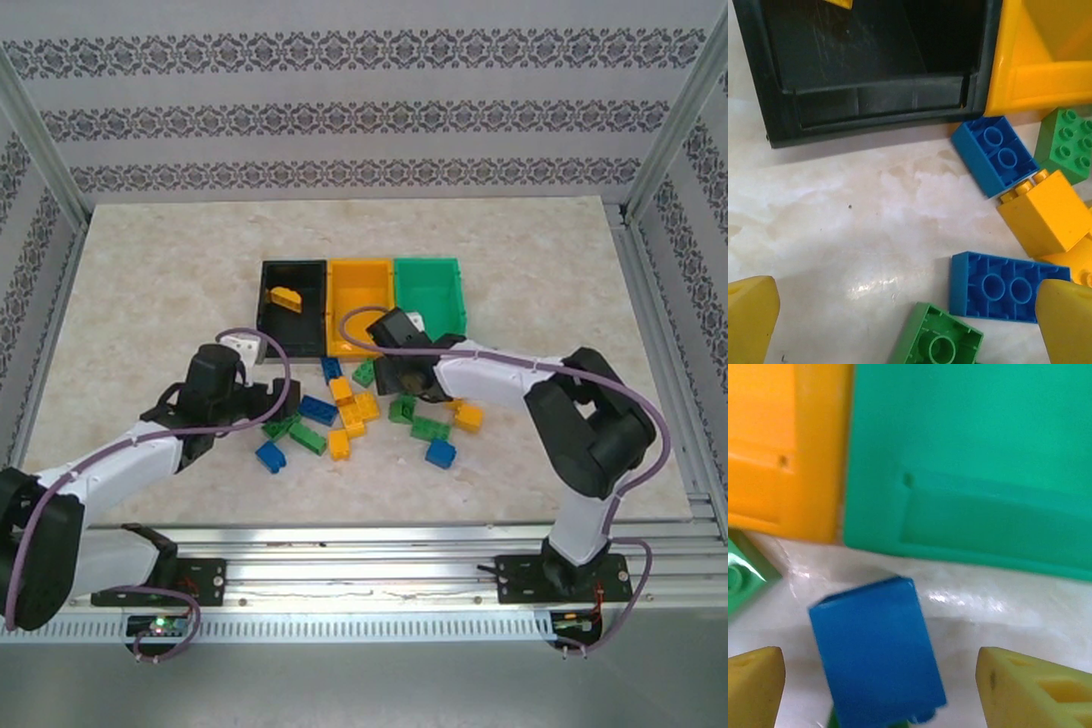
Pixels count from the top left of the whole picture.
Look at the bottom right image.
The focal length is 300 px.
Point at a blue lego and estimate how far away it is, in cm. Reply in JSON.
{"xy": [871, 641], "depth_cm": 8.6}
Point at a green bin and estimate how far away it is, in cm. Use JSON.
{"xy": [985, 469], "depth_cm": 11.8}
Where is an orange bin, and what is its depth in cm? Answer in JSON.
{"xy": [728, 447], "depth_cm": 7.6}
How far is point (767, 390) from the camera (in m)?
0.115
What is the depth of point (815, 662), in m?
0.115
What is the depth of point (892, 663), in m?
0.086
